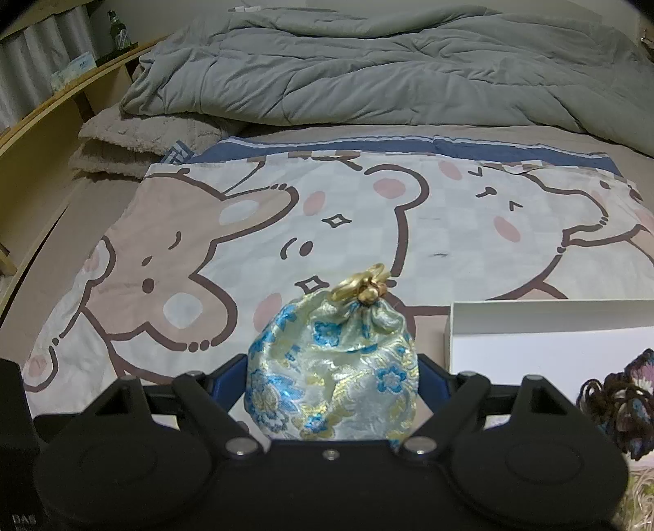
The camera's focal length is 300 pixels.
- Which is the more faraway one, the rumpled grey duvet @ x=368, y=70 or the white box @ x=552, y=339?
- the rumpled grey duvet
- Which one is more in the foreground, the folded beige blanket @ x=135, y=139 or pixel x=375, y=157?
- pixel x=375, y=157
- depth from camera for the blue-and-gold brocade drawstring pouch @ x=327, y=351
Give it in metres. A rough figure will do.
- 0.12 metres
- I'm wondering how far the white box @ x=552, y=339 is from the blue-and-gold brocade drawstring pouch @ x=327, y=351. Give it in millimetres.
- 249 millimetres
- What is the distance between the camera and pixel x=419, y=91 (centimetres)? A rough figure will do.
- 53 centimetres
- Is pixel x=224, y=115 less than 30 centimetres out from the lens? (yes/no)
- no
